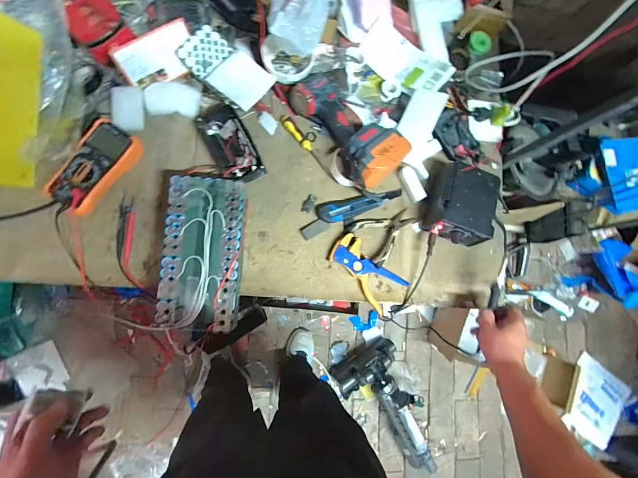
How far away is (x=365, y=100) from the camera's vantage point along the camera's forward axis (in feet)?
2.35

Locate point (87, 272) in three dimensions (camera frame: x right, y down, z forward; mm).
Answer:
(-426, 62, 591)

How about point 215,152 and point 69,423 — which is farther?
point 215,152

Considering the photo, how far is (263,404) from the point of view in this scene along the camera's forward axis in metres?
1.25

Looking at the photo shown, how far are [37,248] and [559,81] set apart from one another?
153.3 centimetres

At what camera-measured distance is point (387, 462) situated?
4.252 ft

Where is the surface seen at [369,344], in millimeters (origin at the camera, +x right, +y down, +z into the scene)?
(213, 448, 1355)

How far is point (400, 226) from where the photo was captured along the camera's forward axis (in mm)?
690

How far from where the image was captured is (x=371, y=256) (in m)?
0.67

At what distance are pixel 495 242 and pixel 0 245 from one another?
98.7 centimetres

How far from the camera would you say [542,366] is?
4.747 ft

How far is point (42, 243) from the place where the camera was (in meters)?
0.58

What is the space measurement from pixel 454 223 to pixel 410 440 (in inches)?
38.64

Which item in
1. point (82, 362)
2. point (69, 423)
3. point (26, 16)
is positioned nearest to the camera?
point (69, 423)

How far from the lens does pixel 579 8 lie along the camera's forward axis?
803 millimetres

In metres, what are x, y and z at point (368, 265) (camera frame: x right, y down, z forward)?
(0.100, 0.053, 0.647)

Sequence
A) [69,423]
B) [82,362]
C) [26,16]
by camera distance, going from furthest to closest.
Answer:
[82,362]
[26,16]
[69,423]

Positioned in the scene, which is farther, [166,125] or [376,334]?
[376,334]

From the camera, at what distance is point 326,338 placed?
1346mm

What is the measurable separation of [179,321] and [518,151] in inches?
32.49

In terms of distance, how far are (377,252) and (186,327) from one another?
15.38 inches

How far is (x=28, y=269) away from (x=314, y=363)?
39.58 inches

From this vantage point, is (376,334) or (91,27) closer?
(91,27)
